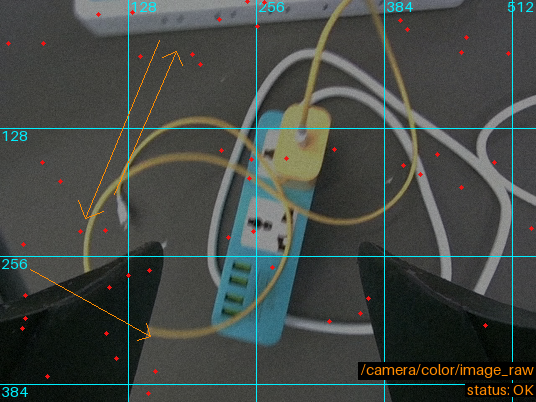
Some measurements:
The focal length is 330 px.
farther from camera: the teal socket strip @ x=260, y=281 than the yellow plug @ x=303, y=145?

Yes

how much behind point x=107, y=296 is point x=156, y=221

6.7 in

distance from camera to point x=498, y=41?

10.0 in

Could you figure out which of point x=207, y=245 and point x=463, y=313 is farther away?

Point x=207, y=245

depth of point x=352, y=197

10.1 in

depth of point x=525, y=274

9.7 in

